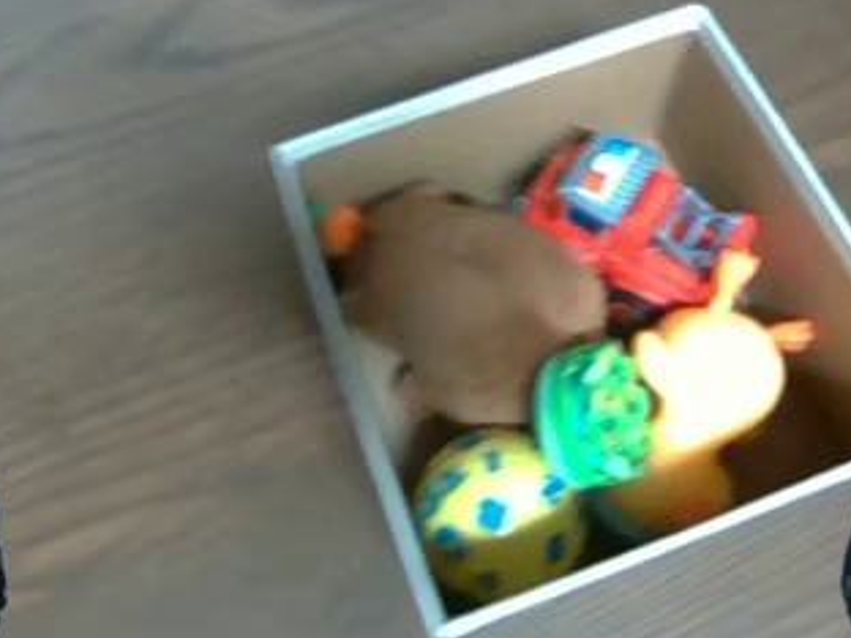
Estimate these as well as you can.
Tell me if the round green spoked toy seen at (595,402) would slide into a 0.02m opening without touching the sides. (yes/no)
No
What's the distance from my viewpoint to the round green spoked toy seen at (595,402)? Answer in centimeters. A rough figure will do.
The camera is separated from the round green spoked toy seen at (595,402) by 31cm.
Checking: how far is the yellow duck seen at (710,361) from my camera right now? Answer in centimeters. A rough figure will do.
Relative to the camera, the yellow duck seen at (710,361) sits at a depth of 34cm.
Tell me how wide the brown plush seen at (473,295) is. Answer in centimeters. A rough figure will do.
To grasp the brown plush seen at (473,295), the gripper must open about 9cm.
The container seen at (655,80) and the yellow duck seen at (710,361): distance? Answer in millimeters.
A straight line from the container seen at (655,80) to the yellow duck seen at (710,361) would be 131mm long.
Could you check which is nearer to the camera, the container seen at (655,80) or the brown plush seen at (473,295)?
Between the container seen at (655,80) and the brown plush seen at (473,295), the one more in the foreground is the brown plush.
